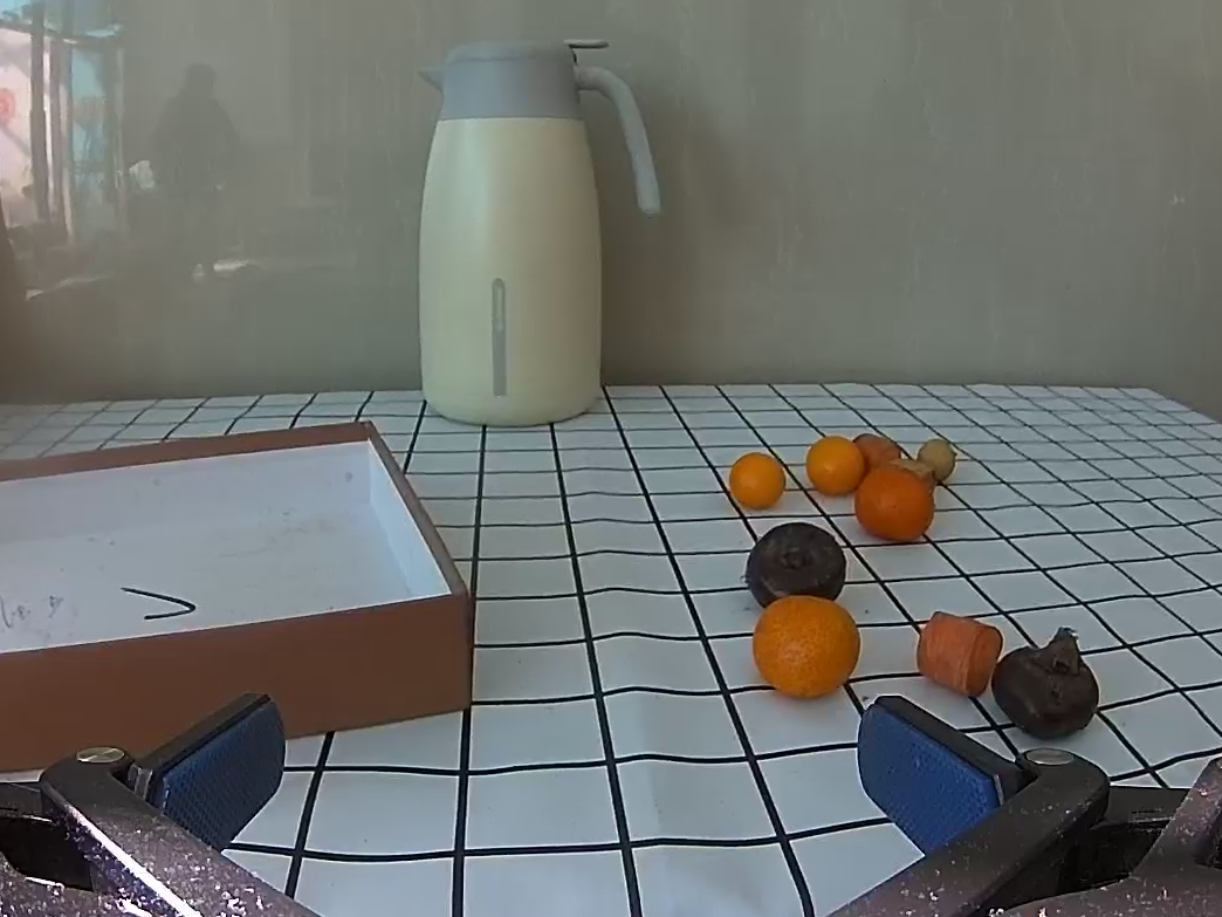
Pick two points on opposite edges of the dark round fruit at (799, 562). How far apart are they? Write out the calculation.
Actual span ≈ 4.4 cm
Edge pixels: (745, 568), (845, 557)
Span in the image = √((845 - 745)² + (568 - 557)²) = 101 px
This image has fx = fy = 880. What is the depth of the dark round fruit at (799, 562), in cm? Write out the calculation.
Depth = focal length × actual span / span in the image = 880 × 4.4 / 101 = 38.3 cm
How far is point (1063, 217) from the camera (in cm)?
72.5
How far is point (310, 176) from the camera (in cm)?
68.0
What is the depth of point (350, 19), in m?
0.637
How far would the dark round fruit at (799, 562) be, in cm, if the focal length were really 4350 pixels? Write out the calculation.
Depth = focal length × actual span / span in the image = 4350 × 4.4 / 101 = 189.5 cm
